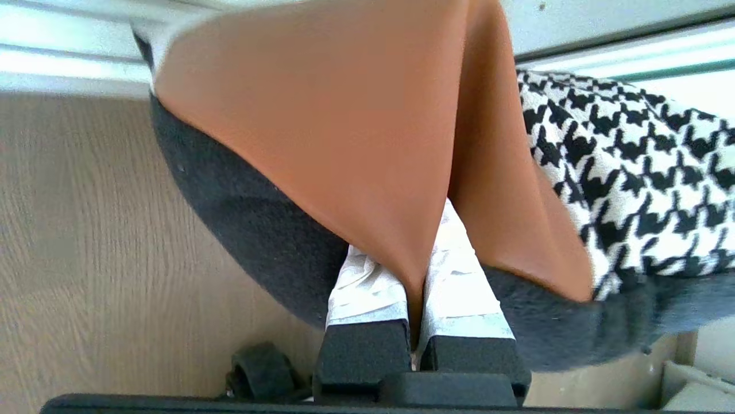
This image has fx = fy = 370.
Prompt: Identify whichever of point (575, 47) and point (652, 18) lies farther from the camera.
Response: point (575, 47)

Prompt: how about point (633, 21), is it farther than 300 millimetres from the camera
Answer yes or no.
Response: yes

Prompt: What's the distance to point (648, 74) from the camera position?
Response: roughly 501 millimetres

